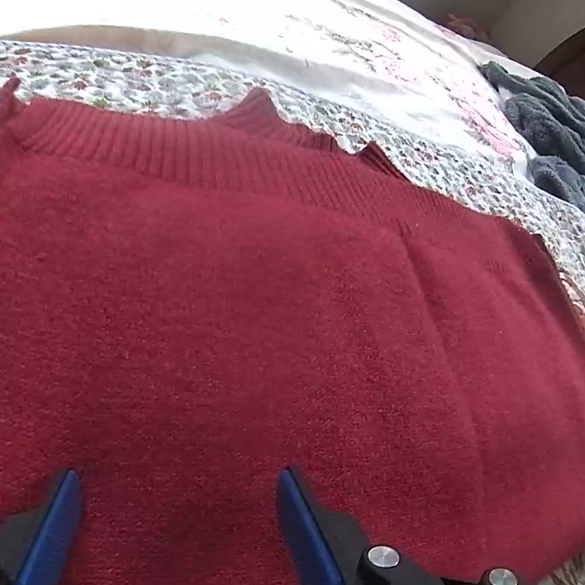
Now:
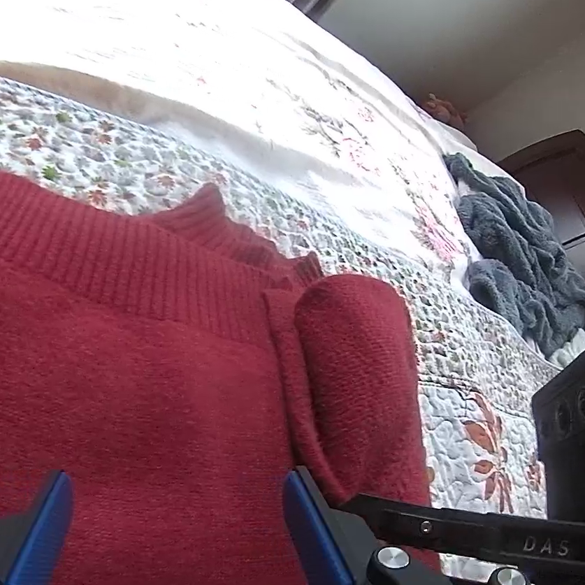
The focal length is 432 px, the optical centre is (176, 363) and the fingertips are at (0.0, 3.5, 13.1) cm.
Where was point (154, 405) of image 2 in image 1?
[250, 253]
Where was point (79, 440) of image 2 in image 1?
[173, 287]
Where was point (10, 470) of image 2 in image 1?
[100, 325]
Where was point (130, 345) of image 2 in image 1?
[212, 210]
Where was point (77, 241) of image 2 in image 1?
[141, 138]
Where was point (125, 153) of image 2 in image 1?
[168, 81]
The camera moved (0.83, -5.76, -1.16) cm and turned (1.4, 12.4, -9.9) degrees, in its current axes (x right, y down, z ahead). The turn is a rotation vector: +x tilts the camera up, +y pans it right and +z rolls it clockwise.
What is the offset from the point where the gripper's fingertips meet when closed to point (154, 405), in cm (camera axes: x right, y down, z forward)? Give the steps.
In image 1: (250, 253)
Lens distortion: small
Without the rotation = (250, 253) rotated by (-1.4, -12.4, 9.9) degrees = (173, 272)
Shift in y = 272 − 405 = -133 px
Pixels from centre = 272 − 363 = -91 px
Depth = (focal length × move down − pixels from centre × move ahead) / shift = (432 × (-5.76) − (-91) × (-1.16)) / (-133) = (-2488.32 − 105.56) / (-133) = -2593.88 / (-133) = 19.5 cm
Right of the camera = (x − centre x) × depth / focal length = (154 − 176) × 19.5 / 432 = -1.0 cm
Down from the camera = (y − centre y) × depth / focal length = (405 − 363) × 19.5 / 432 = 1.9 cm
Offset = (right, down, depth) − fingertips = (-1.0, 1.9, 19.5) − (0.0, 3.5, 13.1) = (-1.0, -1.6, 6.4) cm
Between the fingers? no
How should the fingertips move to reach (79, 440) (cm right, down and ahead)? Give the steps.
In image 1: (173, 287)
Lens distortion: small
Without the rotation = (173, 287) rotated by (-1.4, -12.4, 9.9) degrees = (91, 289)
Shift in y = 289 − 440 = -151 px
Pixels from centre = 289 − 363 = -74 px
Depth = (focal length × move down − pixels from centre × move ahead) / shift = (432 × (-5.76) − (-74) × (-1.16)) / (-151) = (-2488.32 − 85.84) / (-151) = -2574.16 / (-151) = 17.0 cm
Right of the camera ≈ -4.0 cm
Down from the camera ≈ 3.2 cm
Offset = (right, down, depth) − fingertips = (-4.0, 3.2, 17.0) − (0.0, 3.5, 13.1) = (-4.0, -0.3, 3.9) cm
Between the fingers? no
